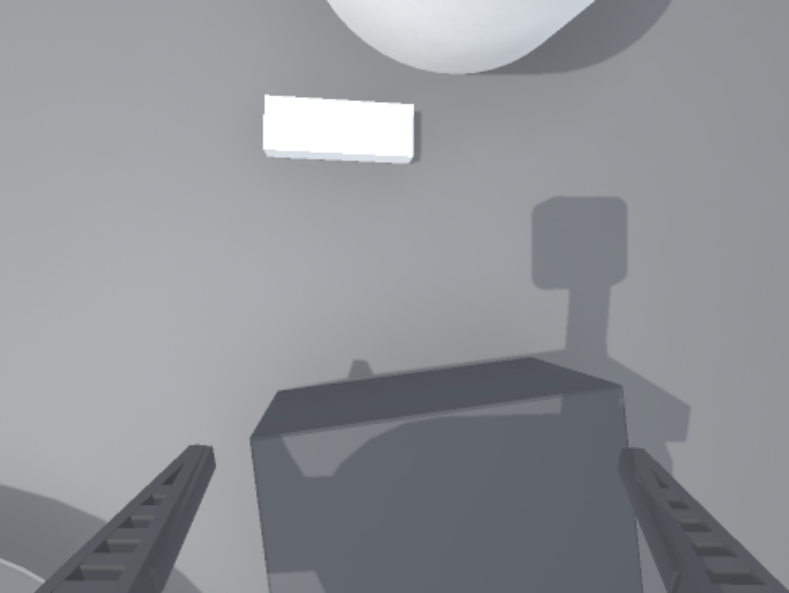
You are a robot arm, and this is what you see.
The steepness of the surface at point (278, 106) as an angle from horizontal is 2°.
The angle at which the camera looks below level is 85°.
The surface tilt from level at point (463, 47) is 84°.
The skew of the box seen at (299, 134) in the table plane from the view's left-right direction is 1°.
